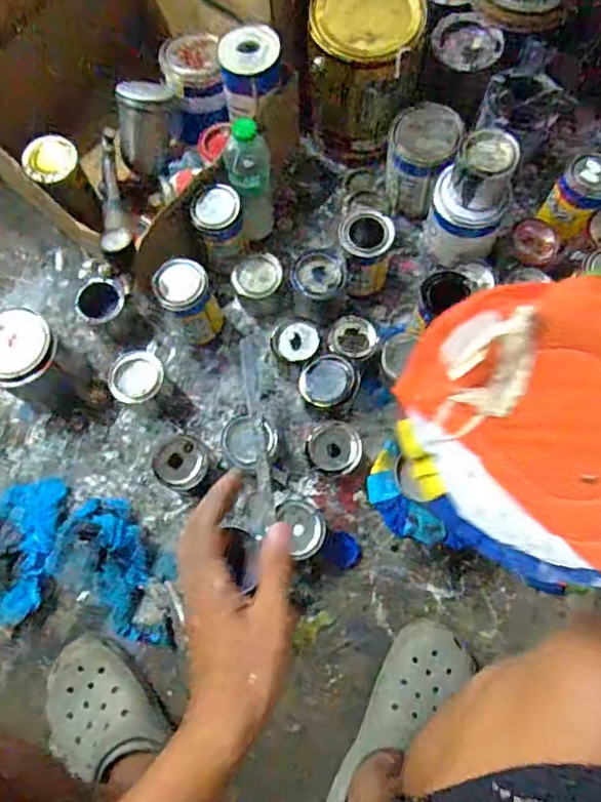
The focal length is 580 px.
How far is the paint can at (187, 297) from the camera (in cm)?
81.2
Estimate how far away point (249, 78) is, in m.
0.766
